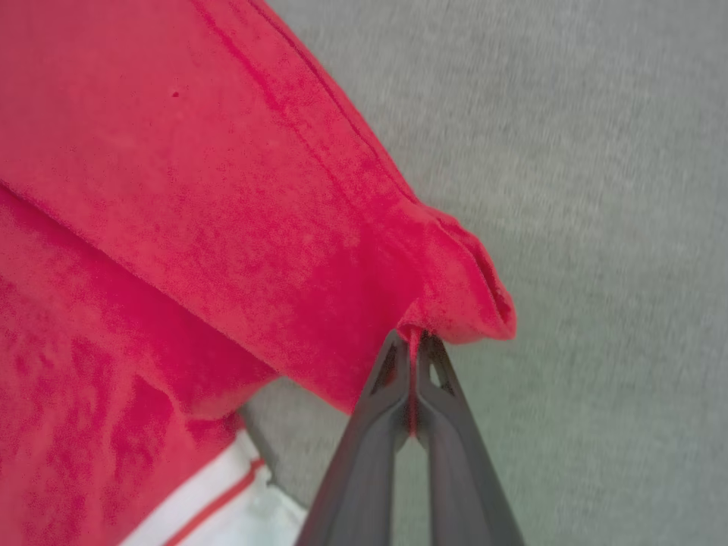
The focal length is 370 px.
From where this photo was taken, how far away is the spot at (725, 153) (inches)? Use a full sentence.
The camera is separated from the spot at (725, 153) by 5.4 in.

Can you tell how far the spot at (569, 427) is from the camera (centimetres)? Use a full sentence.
Measured from the camera, the spot at (569, 427) is 12.8 cm away.

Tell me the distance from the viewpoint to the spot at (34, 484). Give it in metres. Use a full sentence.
From where the picture was taken, the spot at (34, 484) is about 0.133 m away.

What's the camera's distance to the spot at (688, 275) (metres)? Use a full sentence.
The spot at (688, 275) has a depth from the camera of 0.131 m.

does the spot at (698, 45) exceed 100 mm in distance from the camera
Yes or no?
yes

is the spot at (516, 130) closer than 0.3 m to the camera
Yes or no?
yes

